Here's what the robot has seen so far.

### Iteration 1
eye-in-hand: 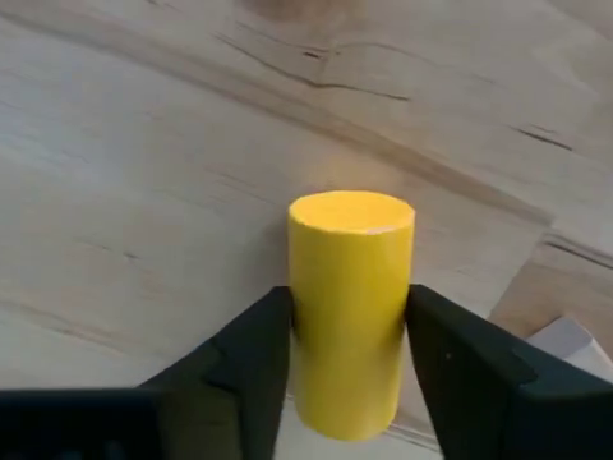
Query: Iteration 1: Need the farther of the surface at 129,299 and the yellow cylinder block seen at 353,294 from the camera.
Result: The surface at 129,299.
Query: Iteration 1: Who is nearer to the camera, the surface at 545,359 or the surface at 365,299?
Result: The surface at 545,359.

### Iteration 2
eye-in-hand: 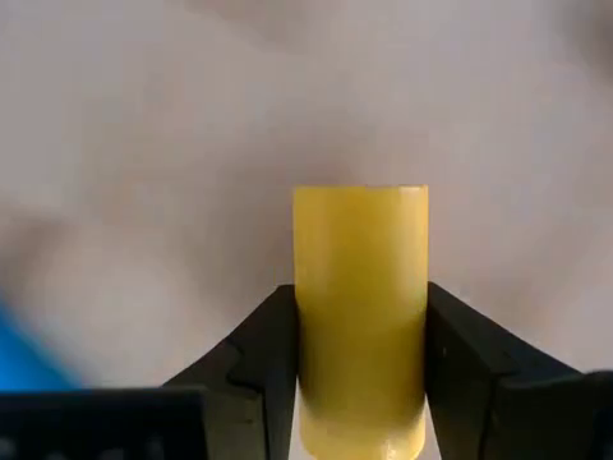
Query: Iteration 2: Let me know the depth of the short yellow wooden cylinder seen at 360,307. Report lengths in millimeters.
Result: Approx. 82 millimeters.

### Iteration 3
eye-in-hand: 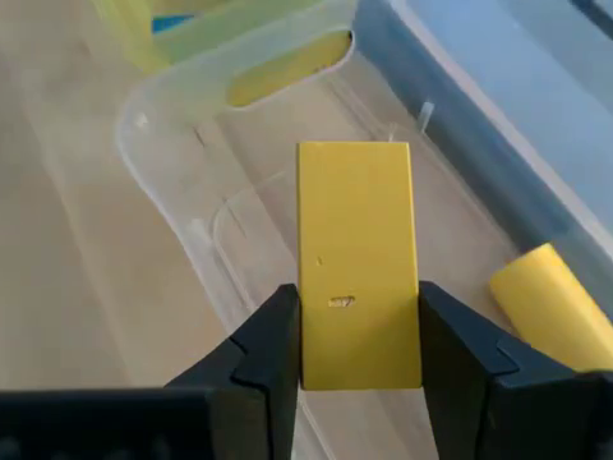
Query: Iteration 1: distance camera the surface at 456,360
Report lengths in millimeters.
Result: Approx. 75 millimeters.
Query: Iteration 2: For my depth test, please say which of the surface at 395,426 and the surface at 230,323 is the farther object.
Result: The surface at 230,323.
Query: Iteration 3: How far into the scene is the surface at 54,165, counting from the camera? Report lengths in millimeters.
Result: Approx. 222 millimeters.
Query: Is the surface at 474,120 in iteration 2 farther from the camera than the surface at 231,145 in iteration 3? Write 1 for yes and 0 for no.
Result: 0
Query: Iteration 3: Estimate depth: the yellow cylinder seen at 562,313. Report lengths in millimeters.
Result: Approx. 156 millimeters.
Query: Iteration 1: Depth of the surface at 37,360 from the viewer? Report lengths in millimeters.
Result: Approx. 130 millimeters.
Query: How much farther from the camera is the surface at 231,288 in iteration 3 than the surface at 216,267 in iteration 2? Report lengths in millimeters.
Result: 78 millimeters.
